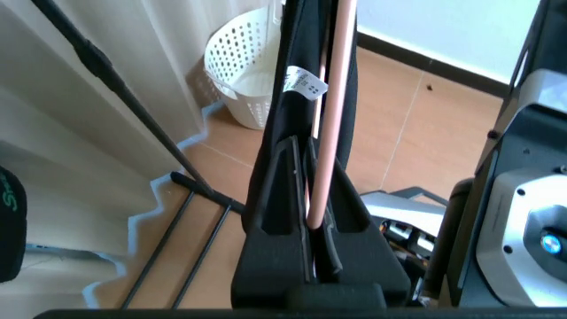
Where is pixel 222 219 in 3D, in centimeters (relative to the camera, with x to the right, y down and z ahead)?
(-23.0, 23.5, 114.3)

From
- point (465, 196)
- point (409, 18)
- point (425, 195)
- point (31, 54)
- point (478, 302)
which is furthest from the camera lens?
point (409, 18)

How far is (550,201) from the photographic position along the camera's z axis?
0.28 meters

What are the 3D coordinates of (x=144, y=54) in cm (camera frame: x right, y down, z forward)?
(-36.8, -28.5, 77.5)

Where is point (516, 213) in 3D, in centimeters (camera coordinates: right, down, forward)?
(23.2, 5.2, 28.0)

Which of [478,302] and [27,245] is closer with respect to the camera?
[478,302]

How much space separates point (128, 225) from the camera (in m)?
1.12

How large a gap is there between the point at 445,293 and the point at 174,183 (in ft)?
3.69

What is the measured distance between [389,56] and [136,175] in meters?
1.27

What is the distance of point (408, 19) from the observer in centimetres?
124.3

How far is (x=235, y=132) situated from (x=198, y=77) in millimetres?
315

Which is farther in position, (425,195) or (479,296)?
(425,195)

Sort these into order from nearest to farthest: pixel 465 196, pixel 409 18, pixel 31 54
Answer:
pixel 465 196
pixel 31 54
pixel 409 18

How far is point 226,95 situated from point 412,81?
2.968ft

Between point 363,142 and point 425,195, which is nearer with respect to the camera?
point 425,195

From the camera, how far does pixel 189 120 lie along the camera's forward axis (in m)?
1.15

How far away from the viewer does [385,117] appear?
51.87 inches

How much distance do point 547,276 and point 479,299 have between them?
61 mm

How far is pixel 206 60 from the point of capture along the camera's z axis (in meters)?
1.03

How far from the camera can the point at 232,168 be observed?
125.0 centimetres

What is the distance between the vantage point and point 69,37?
38.2 centimetres

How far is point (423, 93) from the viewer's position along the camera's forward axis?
4.458 ft

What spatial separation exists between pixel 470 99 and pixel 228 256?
1.29m
